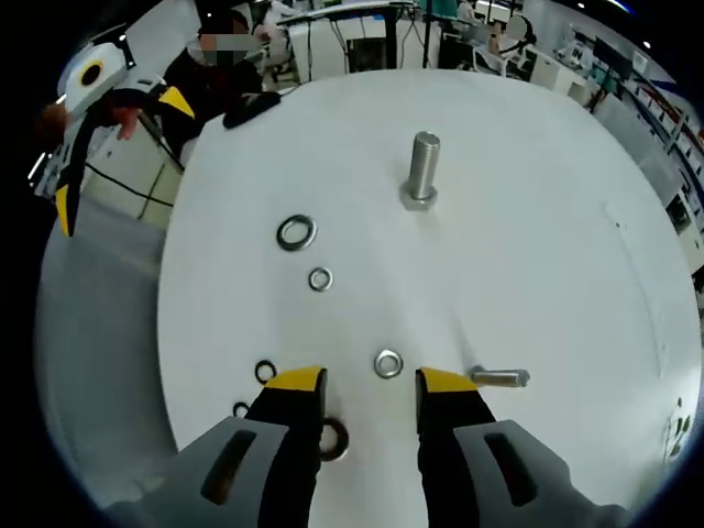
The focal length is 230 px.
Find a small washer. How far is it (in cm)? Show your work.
Location: (388, 364)
Opposite edges: (374, 364), (403, 364)
Apparent size = 403 - 374 = 29 px
Physical size ≈ 1.9 cm
Depth = focal length * physical size / apparent size = 230 * 1.9 / 29 = 15.1 cm
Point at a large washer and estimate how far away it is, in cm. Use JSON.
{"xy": [329, 437], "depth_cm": 12.5}
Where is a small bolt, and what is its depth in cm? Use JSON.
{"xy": [502, 377], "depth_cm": 9.7}
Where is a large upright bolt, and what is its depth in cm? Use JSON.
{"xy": [424, 168], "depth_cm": 15.7}
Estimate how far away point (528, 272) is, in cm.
16.3
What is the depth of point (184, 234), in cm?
20.6
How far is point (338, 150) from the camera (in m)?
0.236
